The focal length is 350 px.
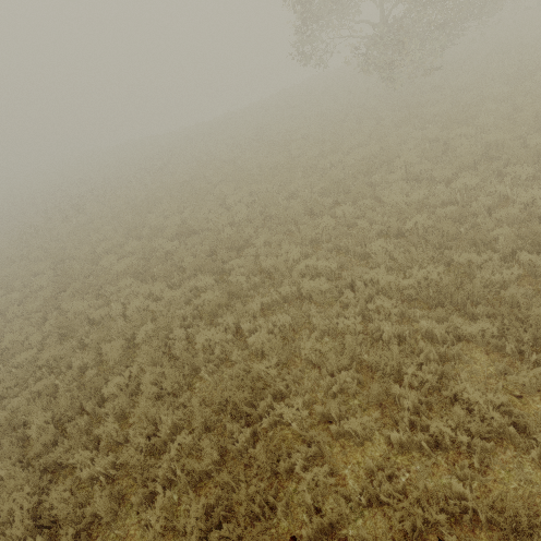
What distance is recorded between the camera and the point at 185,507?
187 inches

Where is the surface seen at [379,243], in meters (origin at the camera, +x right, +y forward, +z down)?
(2.36, 7.89, -0.61)

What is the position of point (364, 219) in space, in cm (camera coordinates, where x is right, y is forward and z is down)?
(231, 883, -128)

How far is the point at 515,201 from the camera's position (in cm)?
796

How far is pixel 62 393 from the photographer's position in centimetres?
734

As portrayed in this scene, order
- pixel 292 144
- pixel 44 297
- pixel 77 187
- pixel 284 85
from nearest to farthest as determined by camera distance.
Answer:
pixel 44 297 → pixel 292 144 → pixel 77 187 → pixel 284 85

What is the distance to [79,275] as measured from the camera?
1194 cm

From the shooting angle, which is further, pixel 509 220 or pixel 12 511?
pixel 509 220

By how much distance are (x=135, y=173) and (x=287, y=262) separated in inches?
791

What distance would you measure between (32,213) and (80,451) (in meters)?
26.4

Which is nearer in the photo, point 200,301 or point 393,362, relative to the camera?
point 393,362

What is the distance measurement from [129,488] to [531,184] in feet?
33.5

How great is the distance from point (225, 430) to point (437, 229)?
6189 mm

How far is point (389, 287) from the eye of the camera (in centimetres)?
728

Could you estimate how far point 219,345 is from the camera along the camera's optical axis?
7027 mm

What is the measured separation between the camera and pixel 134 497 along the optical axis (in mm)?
5002

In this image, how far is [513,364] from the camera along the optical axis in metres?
5.29

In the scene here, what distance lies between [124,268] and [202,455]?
25.1 feet

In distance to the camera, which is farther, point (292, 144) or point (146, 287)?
point (292, 144)

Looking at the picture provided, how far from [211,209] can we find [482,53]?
695 inches

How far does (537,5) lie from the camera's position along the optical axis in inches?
974

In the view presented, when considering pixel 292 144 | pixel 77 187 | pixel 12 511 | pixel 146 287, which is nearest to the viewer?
pixel 12 511
